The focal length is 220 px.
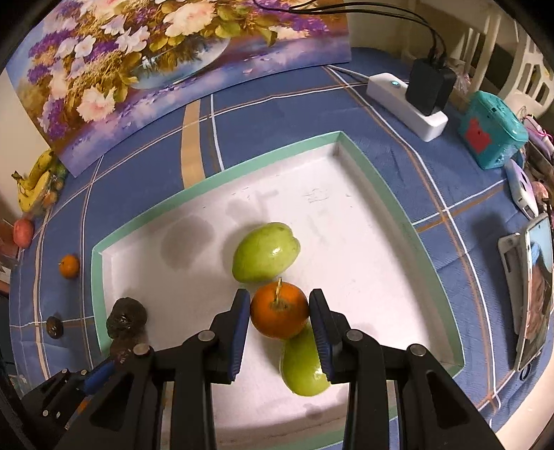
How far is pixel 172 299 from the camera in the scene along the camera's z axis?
170 millimetres

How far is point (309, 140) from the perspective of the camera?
183 millimetres

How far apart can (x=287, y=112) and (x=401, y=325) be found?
0.255 meters

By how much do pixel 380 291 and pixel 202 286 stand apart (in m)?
0.145

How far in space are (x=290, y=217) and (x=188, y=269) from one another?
101 millimetres

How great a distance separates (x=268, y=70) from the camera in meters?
0.285

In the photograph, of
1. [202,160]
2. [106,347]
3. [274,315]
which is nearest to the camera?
[274,315]

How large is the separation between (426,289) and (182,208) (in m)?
0.225

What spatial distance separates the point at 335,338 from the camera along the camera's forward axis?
7.3cm

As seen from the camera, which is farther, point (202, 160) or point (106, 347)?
point (202, 160)

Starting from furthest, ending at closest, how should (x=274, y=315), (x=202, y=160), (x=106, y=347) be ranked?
(x=202, y=160)
(x=106, y=347)
(x=274, y=315)

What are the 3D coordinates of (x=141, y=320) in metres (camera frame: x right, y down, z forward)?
(-0.120, 0.082, 0.149)

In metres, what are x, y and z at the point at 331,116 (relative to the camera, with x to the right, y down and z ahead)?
(0.064, -0.131, 0.231)

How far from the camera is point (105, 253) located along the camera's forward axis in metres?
0.188

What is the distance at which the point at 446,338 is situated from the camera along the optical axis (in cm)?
11.1

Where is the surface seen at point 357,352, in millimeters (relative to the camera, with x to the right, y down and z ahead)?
(29, 45, 63)

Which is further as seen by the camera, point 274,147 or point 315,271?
point 274,147

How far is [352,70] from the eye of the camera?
27.8cm

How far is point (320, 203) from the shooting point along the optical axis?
0.611ft

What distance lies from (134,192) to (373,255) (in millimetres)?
273

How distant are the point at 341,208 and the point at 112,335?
245mm

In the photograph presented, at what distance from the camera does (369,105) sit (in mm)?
236

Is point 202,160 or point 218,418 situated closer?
point 218,418
